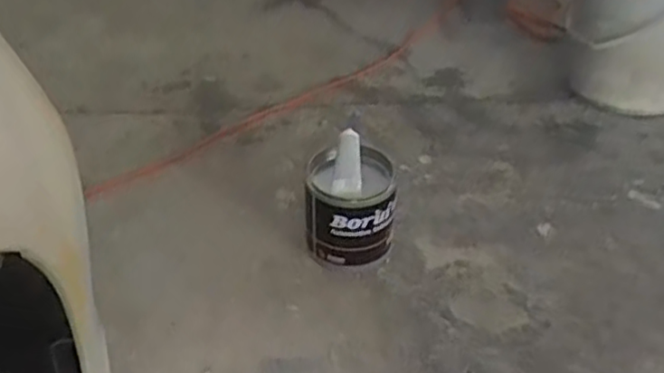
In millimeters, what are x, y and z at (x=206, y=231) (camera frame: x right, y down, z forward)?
(-206, 74, 1155)

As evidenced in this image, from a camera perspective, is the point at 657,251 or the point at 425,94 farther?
the point at 425,94

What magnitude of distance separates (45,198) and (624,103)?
1.34 meters

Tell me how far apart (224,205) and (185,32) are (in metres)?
0.66

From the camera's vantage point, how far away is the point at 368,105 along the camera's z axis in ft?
4.95

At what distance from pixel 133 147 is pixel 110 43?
463 mm

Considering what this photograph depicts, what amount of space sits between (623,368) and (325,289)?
45.9 cm

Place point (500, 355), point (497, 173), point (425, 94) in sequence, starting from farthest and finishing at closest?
point (425, 94)
point (497, 173)
point (500, 355)

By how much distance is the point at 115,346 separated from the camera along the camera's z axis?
0.97 m

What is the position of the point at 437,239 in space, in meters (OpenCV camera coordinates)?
(0.187, 0.094, 1.243)

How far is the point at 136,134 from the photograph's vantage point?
4.618 feet

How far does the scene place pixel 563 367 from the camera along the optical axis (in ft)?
3.33

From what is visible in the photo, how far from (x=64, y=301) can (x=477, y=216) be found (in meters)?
0.88

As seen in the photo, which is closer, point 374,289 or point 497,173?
point 374,289

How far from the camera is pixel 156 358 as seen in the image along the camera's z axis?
990 millimetres

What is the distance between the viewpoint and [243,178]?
4.578ft

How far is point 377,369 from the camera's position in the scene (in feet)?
3.39

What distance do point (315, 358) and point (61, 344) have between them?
509 millimetres

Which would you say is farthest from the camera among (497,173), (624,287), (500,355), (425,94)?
(425,94)

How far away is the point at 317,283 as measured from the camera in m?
1.15

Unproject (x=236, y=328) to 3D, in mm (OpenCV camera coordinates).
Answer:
(-145, 216, 1068)

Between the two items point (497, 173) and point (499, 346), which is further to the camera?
point (497, 173)

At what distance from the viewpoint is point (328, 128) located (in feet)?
4.66
